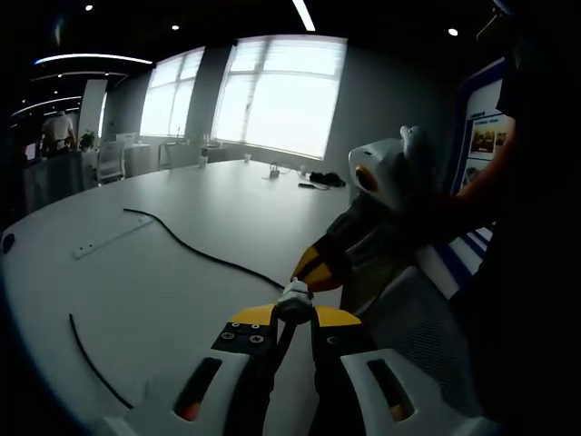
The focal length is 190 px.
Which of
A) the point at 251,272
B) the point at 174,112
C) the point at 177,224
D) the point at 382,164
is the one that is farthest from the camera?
the point at 174,112

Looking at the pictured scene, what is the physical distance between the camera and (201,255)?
41.3cm

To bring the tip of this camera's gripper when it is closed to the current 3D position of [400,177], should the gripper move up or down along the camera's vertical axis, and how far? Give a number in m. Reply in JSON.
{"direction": "up", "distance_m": 0.093}

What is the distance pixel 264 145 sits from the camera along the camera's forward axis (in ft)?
8.768

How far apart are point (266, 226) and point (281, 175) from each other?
3.257 ft

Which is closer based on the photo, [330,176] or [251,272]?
[251,272]

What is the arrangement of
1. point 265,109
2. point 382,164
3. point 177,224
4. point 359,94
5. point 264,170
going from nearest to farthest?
point 382,164, point 177,224, point 264,170, point 359,94, point 265,109

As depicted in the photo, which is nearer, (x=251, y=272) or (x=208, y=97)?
(x=251, y=272)

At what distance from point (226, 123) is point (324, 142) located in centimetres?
165.5

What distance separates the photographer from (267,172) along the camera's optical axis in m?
1.583

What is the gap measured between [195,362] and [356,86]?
8.833 ft

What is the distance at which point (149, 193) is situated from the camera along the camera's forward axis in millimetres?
671

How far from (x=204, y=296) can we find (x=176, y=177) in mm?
926

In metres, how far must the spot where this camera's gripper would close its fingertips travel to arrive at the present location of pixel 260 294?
0.258

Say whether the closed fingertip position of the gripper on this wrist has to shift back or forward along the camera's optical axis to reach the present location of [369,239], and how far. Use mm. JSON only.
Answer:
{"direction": "forward", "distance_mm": 73}

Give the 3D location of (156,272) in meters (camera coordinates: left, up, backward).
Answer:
(0.286, -0.109, -0.317)

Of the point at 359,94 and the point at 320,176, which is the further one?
the point at 359,94

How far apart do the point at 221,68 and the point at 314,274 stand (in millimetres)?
3685

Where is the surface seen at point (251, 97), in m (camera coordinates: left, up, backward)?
(0.639, 1.882, -2.478)

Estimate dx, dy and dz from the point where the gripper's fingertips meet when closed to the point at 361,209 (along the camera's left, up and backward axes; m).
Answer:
(-0.074, 0.071, -0.093)

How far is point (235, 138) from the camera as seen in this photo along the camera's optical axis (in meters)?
2.786

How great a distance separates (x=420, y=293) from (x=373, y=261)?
12.5 centimetres

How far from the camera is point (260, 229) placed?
0.602 m

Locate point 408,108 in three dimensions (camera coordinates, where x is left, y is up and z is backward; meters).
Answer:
(-1.422, 1.384, -1.777)

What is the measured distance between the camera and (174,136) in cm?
307.9

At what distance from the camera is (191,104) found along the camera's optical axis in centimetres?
275.5

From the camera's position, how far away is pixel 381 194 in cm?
15.8
